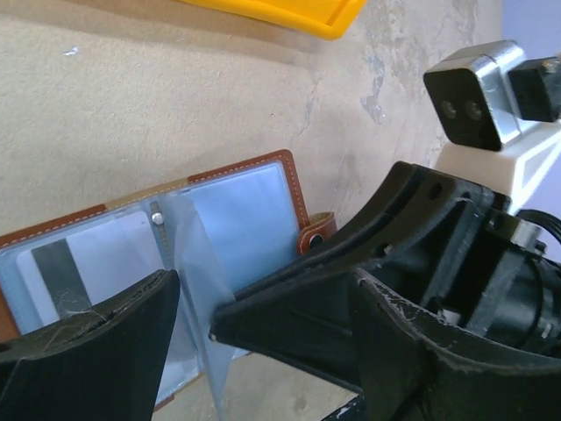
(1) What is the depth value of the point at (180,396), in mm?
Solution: Around 201 millimetres.
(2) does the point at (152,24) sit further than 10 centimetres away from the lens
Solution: yep
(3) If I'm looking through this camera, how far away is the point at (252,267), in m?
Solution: I'd estimate 0.206 metres.
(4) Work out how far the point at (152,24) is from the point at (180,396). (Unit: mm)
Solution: Roughly 192 millimetres.
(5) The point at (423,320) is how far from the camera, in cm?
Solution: Close to 9.1 centimetres.
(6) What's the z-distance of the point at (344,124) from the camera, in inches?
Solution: The point at (344,124) sits about 11.6 inches away.
